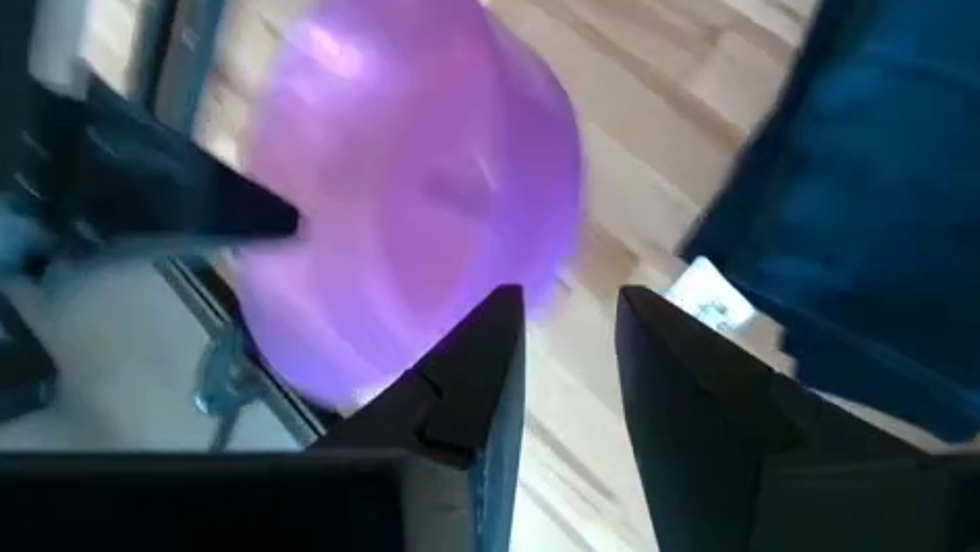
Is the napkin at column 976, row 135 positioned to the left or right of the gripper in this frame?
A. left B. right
B
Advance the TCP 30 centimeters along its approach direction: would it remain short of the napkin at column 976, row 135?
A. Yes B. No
B
